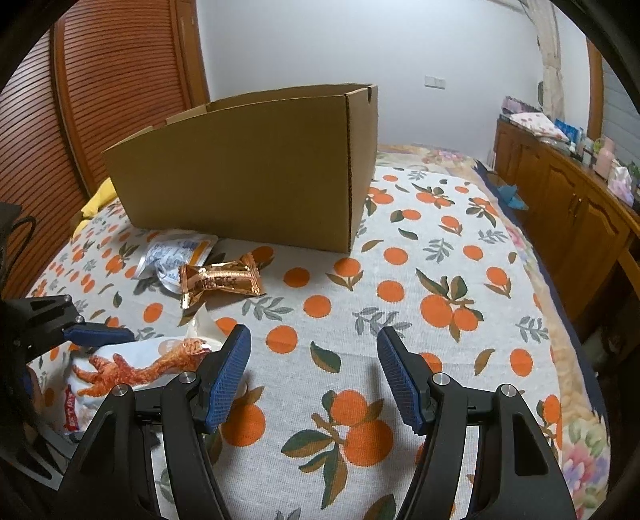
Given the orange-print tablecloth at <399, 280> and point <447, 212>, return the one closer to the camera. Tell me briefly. The orange-print tablecloth at <399, 280>, I think.
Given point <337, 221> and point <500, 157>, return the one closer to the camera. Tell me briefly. Point <337, 221>, I think.
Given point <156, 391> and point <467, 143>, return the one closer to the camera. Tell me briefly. Point <156, 391>, I think.
